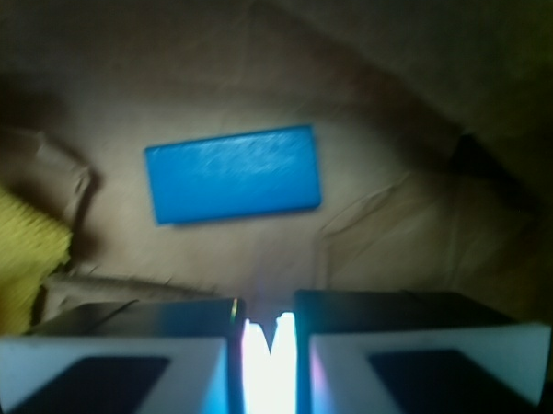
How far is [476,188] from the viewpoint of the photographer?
0.114 m

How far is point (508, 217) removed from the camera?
0.109m

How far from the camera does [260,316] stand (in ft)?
0.413

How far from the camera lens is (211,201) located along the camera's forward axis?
107 mm

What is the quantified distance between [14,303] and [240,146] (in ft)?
0.339

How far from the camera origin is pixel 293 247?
12.5 cm

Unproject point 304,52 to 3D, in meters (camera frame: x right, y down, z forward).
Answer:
(0.009, -0.052, 0.102)

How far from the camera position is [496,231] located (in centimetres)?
11.2

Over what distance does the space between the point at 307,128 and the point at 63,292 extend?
0.108m

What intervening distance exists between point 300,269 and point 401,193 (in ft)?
0.165

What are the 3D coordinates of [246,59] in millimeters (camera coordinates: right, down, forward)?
(-10, -51, 104)

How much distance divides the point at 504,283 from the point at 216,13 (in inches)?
5.53

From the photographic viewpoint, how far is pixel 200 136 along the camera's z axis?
0.395 feet

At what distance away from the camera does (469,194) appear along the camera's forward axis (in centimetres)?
11.6

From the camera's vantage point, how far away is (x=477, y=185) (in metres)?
0.114

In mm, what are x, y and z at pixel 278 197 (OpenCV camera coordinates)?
(1, -3, 107)

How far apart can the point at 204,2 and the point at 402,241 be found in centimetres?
11.3

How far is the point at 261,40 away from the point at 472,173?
0.090m
